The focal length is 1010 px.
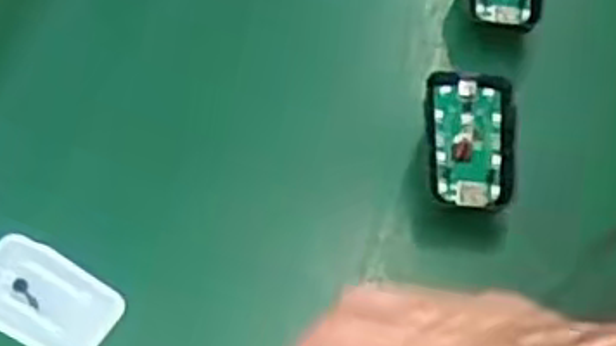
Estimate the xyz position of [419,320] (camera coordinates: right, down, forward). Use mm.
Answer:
(42, 56, 385)

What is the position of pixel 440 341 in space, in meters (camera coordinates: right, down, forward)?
(0.047, 0.061, 0.369)

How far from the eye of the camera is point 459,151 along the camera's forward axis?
496 mm

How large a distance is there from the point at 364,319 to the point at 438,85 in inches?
6.03

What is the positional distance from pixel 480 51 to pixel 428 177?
110 millimetres

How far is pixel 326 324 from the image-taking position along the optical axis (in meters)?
0.404

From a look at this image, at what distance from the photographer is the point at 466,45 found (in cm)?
57.7

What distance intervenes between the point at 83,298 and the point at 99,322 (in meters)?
0.015

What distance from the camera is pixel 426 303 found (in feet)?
1.289

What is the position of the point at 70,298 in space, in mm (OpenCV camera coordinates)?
(-106, 56, 445)

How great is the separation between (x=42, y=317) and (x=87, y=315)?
0.020m

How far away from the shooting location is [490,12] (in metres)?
0.564

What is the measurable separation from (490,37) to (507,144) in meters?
0.087

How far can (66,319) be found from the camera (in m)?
0.439

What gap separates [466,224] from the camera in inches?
19.23

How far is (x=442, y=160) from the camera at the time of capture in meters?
0.495

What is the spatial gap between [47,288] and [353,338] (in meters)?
0.145

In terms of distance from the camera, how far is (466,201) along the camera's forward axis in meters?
0.489
